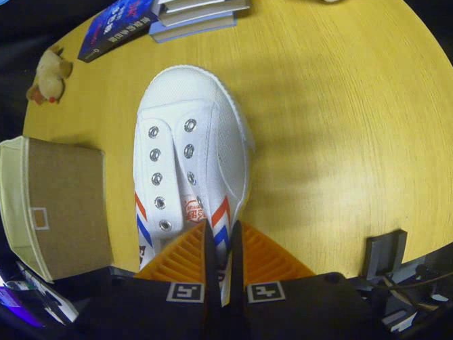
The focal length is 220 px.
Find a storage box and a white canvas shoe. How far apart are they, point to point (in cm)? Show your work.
Storage box: at (57, 206), depth ≈ 25.7 cm
White canvas shoe: at (190, 152), depth ≈ 13.3 cm
Difference across the image ≈ 26.7 cm
Depth difference = 25.7 − 13.3 = 12.4 cm
Total distance = √(difference across the image² + depth difference²) = √(26.7² + 12.4²) = 29.4 cm
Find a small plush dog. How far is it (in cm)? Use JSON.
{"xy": [49, 76], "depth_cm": 45.7}
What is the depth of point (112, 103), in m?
0.406
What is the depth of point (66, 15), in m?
0.541
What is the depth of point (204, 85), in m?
0.140
